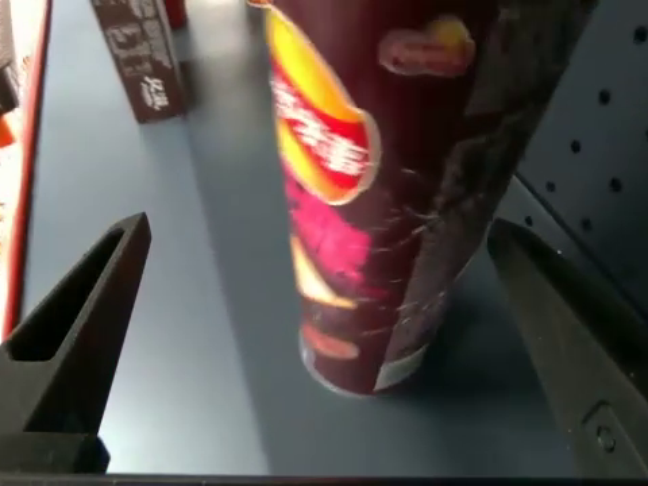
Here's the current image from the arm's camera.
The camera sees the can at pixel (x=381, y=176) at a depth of 10.3cm.
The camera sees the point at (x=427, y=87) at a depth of 8.3cm.
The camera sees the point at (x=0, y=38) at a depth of 56.3cm.
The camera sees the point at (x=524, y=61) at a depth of 8.3cm.
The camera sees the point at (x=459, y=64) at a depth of 8.0cm.
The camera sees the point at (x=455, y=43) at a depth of 7.7cm.
